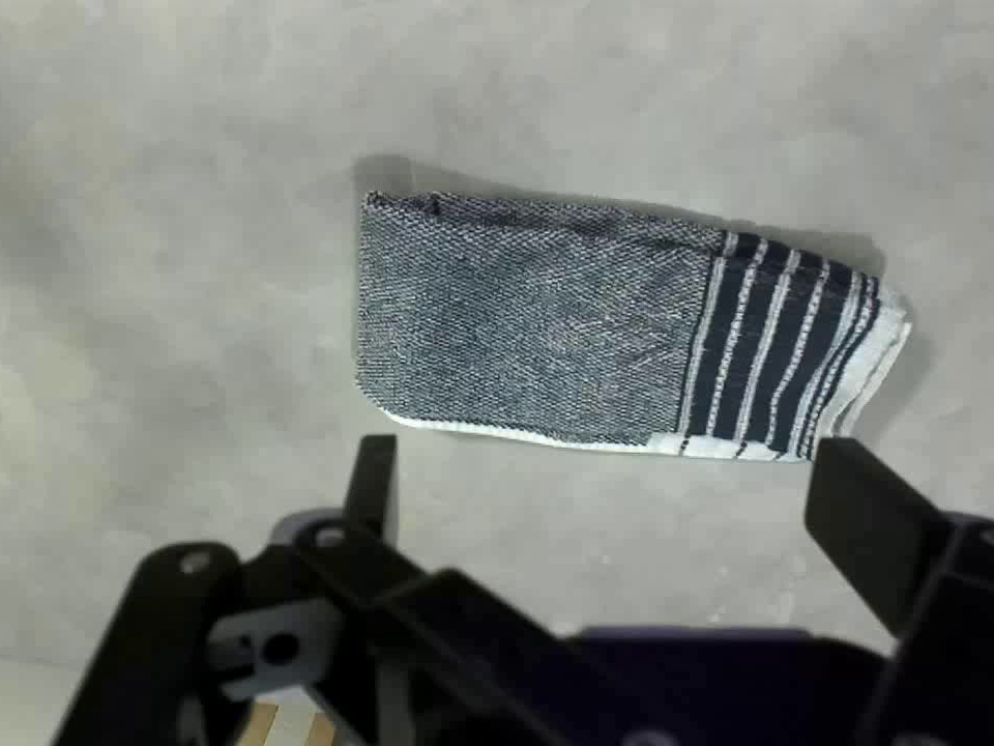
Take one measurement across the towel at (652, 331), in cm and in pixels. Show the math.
True size ~ 33.6 cm
Edge pixels: (357, 308), (898, 351)
Apparent size = sqrt((898 - 357)**2 + (351 - 308)**2) = 543 px
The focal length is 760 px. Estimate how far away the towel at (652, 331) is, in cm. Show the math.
Depth = focal length * true size / apparent size = 760 * 33.6 / 543 = 47.0 cm
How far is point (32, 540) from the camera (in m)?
0.69
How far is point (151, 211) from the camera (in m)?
0.52
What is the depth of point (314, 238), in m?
0.52
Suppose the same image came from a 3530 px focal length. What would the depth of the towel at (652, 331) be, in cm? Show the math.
Depth = focal length * true size / apparent size = 3530 * 33.6 / 543 = 218.4 cm
